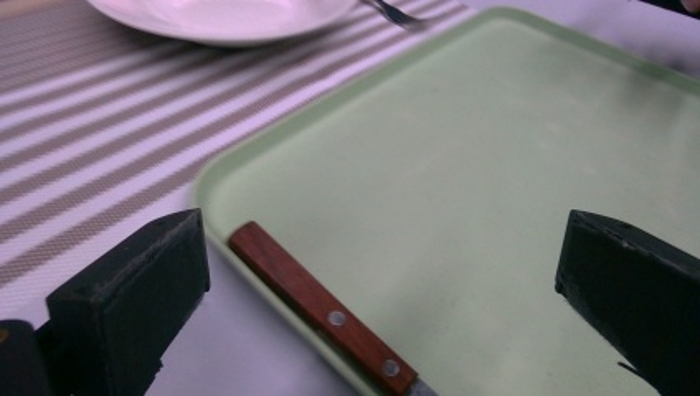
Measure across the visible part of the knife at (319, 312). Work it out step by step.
Physical size ~ 1.4 cm
Edges: (310, 323), (333, 298)
Size in pixels = sqrt((333 - 310)**2 + (323 - 298)**2) = 34 px
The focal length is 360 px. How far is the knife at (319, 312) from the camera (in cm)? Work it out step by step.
Depth = focal length * physical size / size in pixels = 360 * 1.4 / 34 = 14.8 cm
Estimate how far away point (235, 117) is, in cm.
23.0
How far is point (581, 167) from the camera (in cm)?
23.2
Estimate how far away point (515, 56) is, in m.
0.32
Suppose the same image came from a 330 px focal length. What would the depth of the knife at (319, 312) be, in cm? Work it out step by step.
Depth = focal length * physical size / size in pixels = 330 * 1.4 / 34 = 13.6 cm
